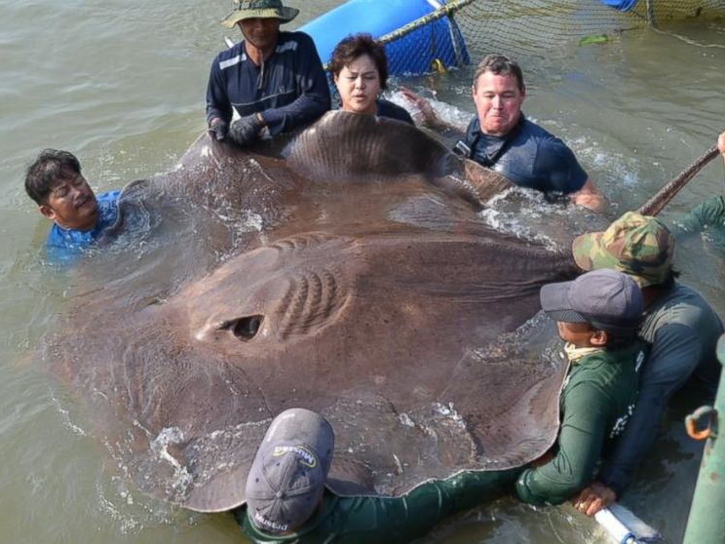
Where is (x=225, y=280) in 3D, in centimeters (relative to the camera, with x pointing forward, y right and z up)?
(408, -74, -5)

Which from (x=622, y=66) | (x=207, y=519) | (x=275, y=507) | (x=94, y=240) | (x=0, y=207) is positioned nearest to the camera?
(x=275, y=507)

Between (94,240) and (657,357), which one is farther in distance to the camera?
(94,240)

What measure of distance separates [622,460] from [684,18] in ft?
24.6

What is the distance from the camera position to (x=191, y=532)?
3578mm

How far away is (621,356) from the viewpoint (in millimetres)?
3553

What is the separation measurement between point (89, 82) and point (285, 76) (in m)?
3.94

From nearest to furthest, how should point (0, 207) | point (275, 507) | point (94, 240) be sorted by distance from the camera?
point (275, 507)
point (94, 240)
point (0, 207)

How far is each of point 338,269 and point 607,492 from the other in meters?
1.67

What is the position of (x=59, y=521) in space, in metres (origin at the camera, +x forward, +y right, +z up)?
(3.69, -1.50, -1.24)

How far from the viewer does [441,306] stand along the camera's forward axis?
12.9ft

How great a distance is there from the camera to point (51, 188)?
203 inches

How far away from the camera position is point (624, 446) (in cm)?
363

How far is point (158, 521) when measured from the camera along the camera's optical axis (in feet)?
11.9

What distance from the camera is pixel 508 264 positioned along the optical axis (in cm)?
425

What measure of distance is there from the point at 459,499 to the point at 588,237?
1636 millimetres

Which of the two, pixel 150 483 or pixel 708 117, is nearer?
pixel 150 483

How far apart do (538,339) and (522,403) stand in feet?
1.51

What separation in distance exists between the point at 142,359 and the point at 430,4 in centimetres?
568

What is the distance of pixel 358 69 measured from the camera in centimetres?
533

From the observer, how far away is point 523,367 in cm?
378

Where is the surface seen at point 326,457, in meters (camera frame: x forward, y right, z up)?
(3.14, -0.15, -0.77)

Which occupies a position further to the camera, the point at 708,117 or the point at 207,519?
the point at 708,117
